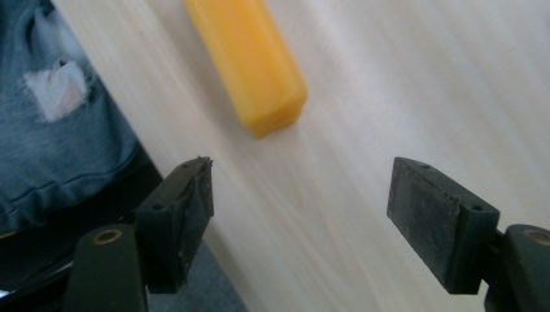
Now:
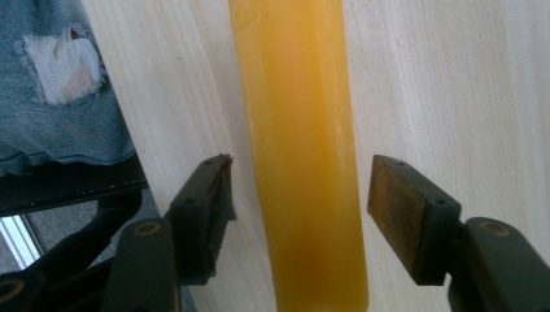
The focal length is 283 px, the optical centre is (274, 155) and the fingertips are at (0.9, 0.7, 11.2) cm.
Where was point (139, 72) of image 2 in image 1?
[116, 56]
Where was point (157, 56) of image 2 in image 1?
[125, 37]
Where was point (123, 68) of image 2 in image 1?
[102, 55]
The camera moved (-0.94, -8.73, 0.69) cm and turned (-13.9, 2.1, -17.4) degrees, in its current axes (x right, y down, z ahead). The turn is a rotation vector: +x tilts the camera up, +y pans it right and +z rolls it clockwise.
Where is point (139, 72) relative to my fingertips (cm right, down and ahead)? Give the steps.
Match in image 1: (116, 56)
Lens distortion: small
Corrected for the turn = (116, 56) rotated by (13.9, -2.1, 17.4) degrees = (132, -88)
Shift in y = -88 - 72 = -160 px
Pixels from centre = -88 - 155 = -243 px
Depth = (focal length × move down - pixels from centre × move ahead) / shift = (283 × (-8.73) - (-243) × 0.69) / (-160) = (-2470.59 - (-167.67)) / (-160) = -2302.92 / (-160) = 14.4 cm
Right of the camera = (x - centre x) × depth / focal length = (139 - 274) × 14.4 / 283 = -6.9 cm
Down from the camera = (y - centre y) × depth / focal length = (72 - 155) × 14.4 / 283 = -4.2 cm
From the fingertips = (right, down, depth) - fingertips = (-6.9, -4.2, 14.4) - (0.9, 0.7, 11.2) = (-7.8, -4.9, 3.2) cm
Between the fingers? no
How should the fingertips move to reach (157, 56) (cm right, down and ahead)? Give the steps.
Match in image 1: (125, 37)
Lens distortion: small
Corrected for the turn = (125, 37) rotated by (13.9, -2.1, 17.4) degrees = (147, -110)
Shift in y = -110 - 56 = -166 px
Pixels from centre = -110 - 155 = -265 px
Depth = (focal length × move down - pixels from centre × move ahead) / shift = (283 × (-8.73) - (-265) × 0.69) / (-166) = (-2470.59 - (-182.85)) / (-166) = -2287.74 / (-166) = 13.8 cm
Right of the camera = (x - centre x) × depth / focal length = (157 - 274) × 13.8 / 283 = -5.7 cm
Down from the camera = (y - centre y) × depth / focal length = (56 - 155) × 13.8 / 283 = -4.8 cm
From the fingertips = (right, down, depth) - fingertips = (-5.7, -4.8, 13.8) - (0.9, 0.7, 11.2) = (-6.6, -5.5, 2.6) cm
Between the fingers? no
